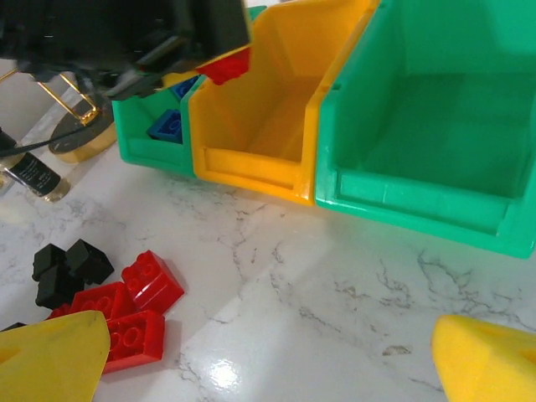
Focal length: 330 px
<question>Moving from the red lego @ 155,291 to the small bottle @ 23,167, does the horizontal pixel coordinate increase?</question>
<answer>no</answer>
<question>Is it wrong to say the blue brick @ 166,129 isn't to the left of the small bottle @ 23,167?</question>
<answer>no</answer>
<question>In a depth map where nearer surfaces are rendered brighter, which of the red lego @ 155,291 or the small bottle @ 23,167 would appear brighter?</question>
<answer>the red lego</answer>
<question>Which way should the camera pan to push the red lego @ 155,291 further from the centre of the view, left or right?</question>
<answer>right</answer>
